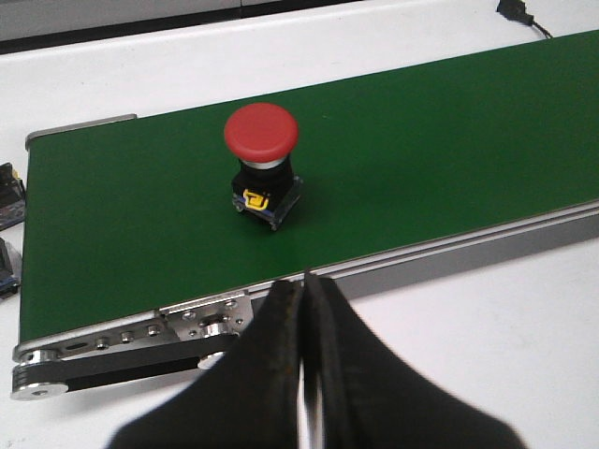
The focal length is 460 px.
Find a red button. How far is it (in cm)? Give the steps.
Position in the image: (260, 130)
Opposite edges: (225, 132), (298, 132)
Span in the image = 298 - 225 = 73 px
Real span ≈ 3.6 cm
Depth = focal length * real span / span in the image = 460 * 3.6 / 73 = 22.7 cm
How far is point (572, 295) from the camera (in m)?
0.338
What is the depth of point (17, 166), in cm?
40.0
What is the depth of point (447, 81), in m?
0.360
